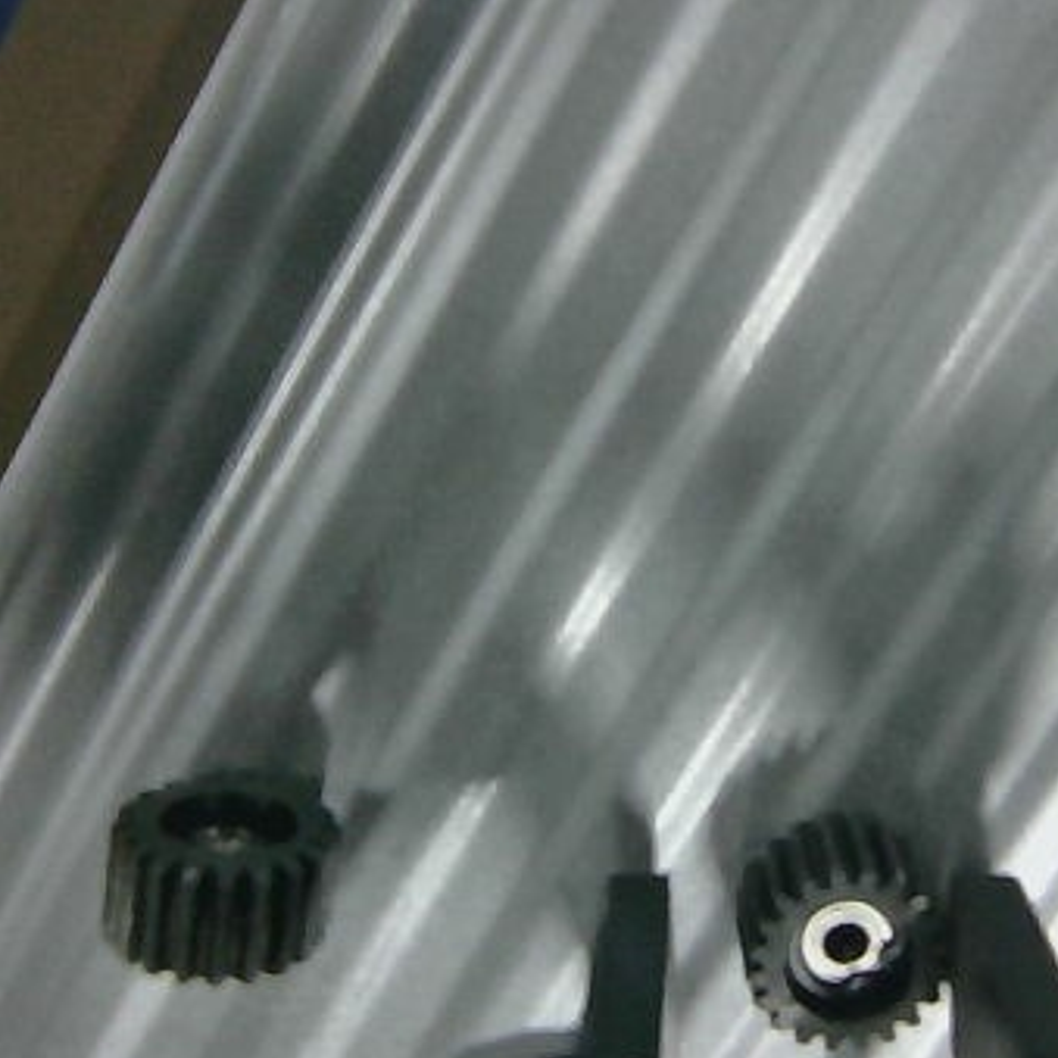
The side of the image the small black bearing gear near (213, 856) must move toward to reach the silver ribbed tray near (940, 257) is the right.
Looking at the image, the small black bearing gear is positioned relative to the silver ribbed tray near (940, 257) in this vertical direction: down.
